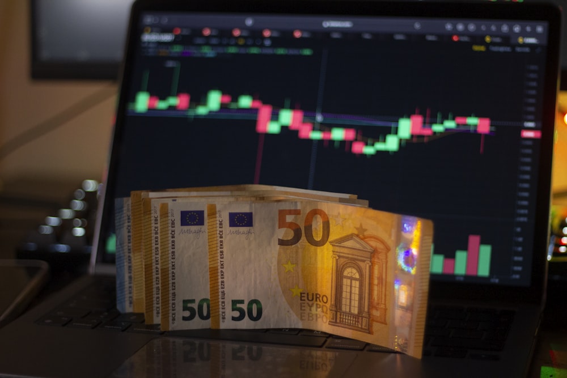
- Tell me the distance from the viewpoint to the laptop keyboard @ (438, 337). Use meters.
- Around 0.552 meters.
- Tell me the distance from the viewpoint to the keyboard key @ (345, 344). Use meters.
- Around 0.545 meters.
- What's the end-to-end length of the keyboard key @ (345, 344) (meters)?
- Maybe 0.022 meters.
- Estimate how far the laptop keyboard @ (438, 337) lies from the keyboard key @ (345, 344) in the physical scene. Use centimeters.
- Roughly 5.3 centimeters.
